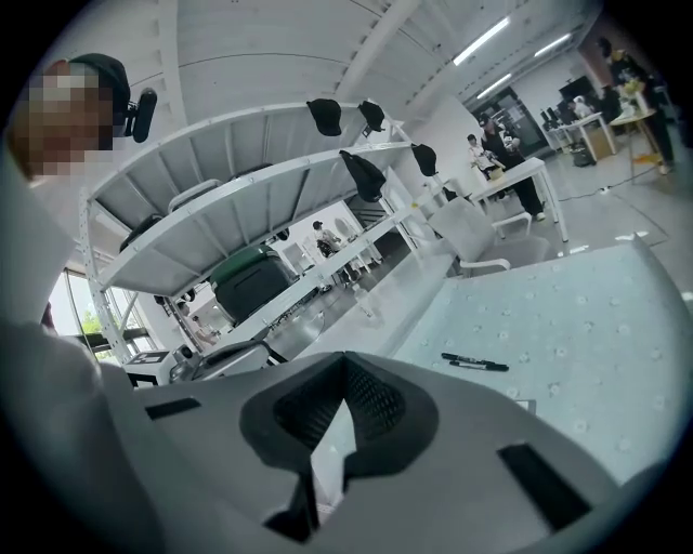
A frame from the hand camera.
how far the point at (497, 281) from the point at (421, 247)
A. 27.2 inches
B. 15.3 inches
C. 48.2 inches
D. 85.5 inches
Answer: C
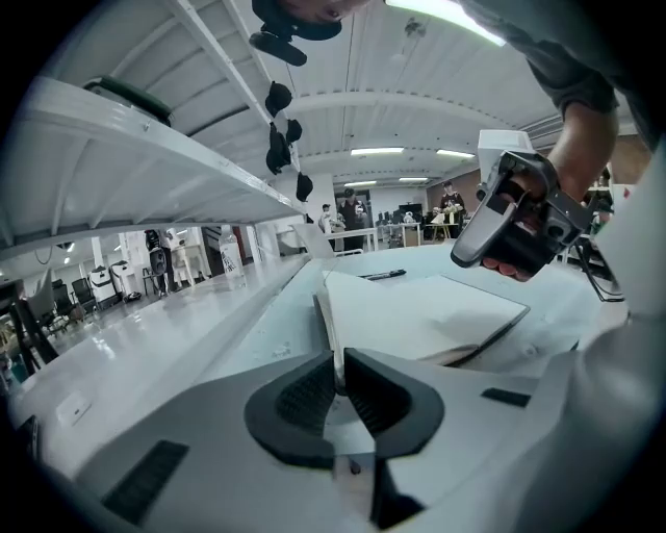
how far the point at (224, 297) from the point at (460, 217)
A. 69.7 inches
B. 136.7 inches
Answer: B
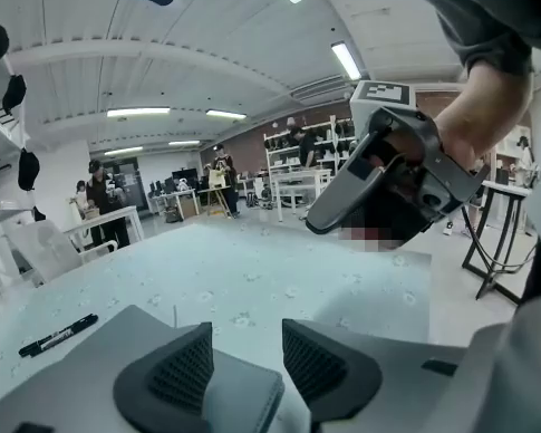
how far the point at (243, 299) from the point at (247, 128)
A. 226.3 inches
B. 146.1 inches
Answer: A
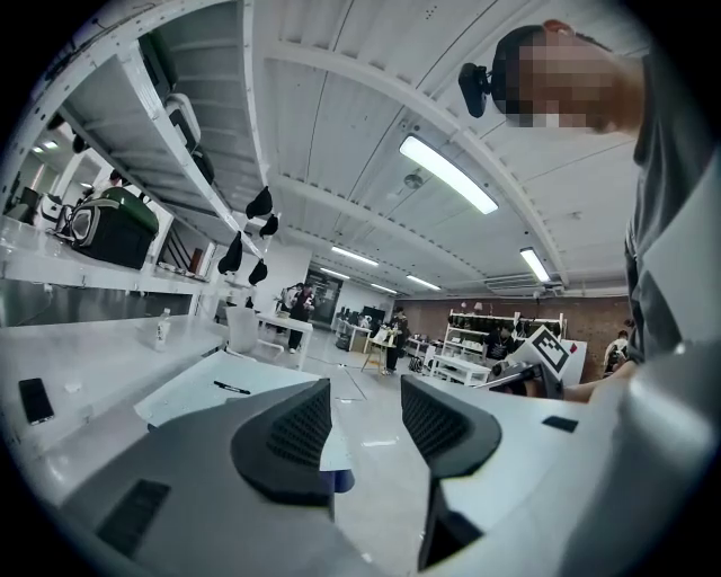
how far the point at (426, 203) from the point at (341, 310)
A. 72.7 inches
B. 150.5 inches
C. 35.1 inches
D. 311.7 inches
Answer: B
